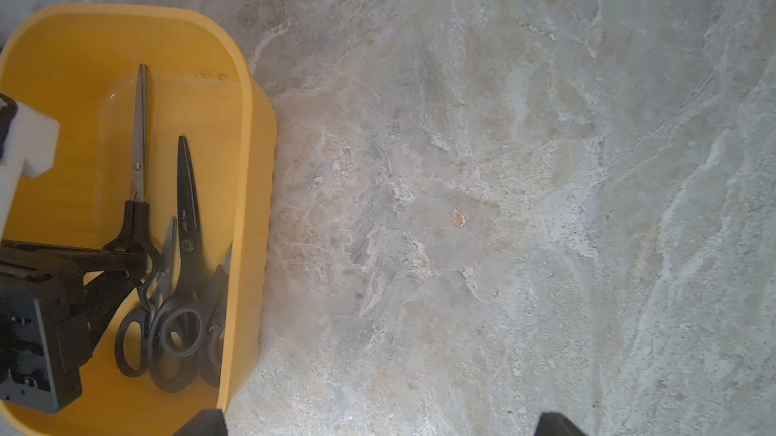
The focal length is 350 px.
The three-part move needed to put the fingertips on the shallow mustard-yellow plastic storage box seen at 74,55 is 20.5 centimetres to the left, 8.3 centimetres up and 19.1 centimetres forward.
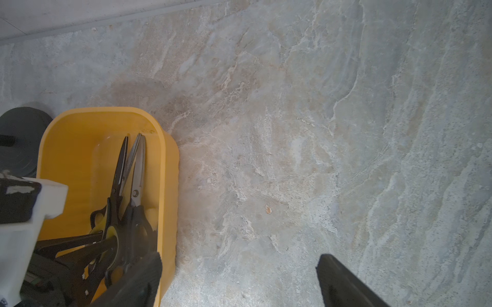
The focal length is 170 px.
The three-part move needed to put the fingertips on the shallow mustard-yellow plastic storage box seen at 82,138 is 22.8 centimetres to the left, 0.6 centimetres up and 17.5 centimetres forward.
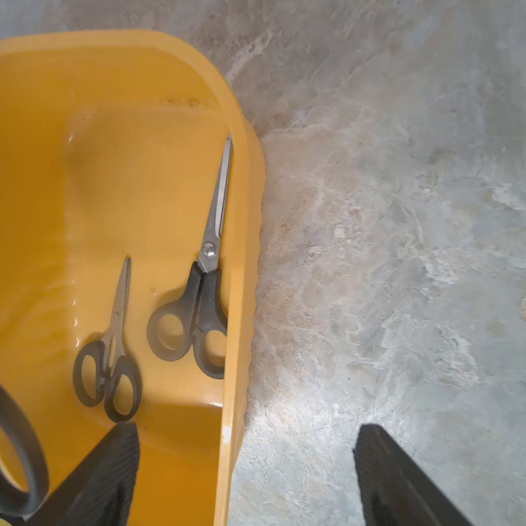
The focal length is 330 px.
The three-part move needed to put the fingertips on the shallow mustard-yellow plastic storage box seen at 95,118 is 10.0 centimetres to the left, 6.4 centimetres up and 16.5 centimetres forward.
